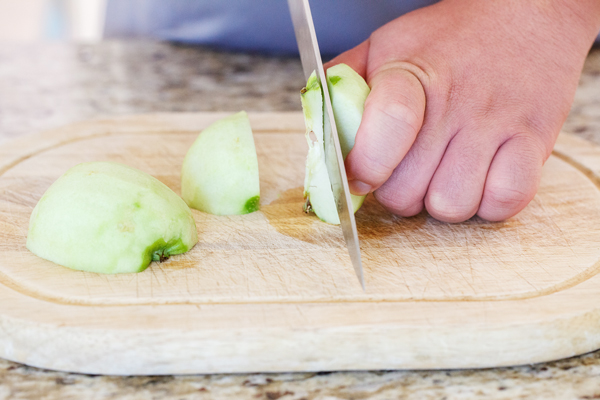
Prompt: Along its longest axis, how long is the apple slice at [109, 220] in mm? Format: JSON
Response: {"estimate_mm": 70}

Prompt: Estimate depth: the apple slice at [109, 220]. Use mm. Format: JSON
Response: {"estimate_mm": 357}

